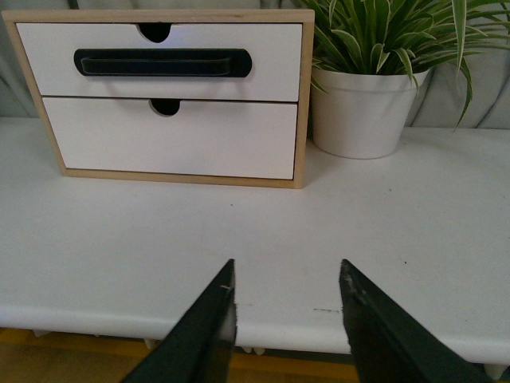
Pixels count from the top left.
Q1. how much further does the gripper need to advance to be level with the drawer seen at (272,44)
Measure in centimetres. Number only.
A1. 29.3

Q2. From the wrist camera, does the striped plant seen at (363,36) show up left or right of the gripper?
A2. right

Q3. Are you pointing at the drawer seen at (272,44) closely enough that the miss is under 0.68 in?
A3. No.

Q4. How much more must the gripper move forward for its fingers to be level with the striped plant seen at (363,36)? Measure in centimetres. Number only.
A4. 41.8

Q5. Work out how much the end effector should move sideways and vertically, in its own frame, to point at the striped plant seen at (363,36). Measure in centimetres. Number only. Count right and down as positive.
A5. (14.2, -4.1)

